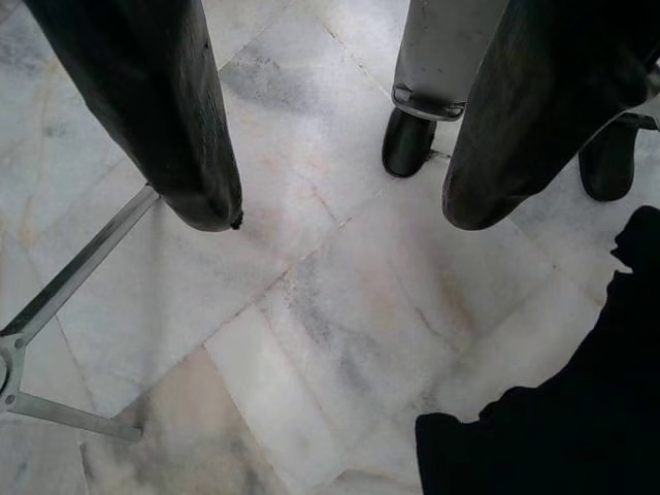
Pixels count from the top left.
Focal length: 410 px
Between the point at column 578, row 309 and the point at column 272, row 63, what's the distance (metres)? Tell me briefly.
Roughly 0.613m in a straight line.
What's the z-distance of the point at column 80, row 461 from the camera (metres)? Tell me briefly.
0.705m.
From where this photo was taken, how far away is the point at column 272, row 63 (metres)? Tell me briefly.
About 0.659m.
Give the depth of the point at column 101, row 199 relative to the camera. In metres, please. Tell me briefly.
Somewhere near 0.694m.
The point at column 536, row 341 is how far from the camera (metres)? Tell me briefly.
The depth is 0.634m.
